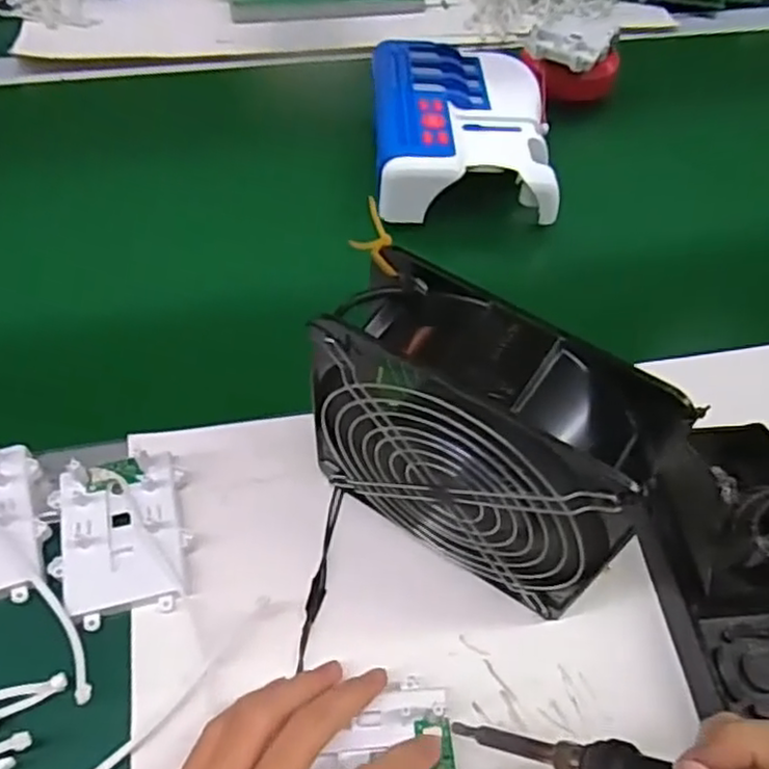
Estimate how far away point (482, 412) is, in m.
0.300
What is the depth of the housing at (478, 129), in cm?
56.3
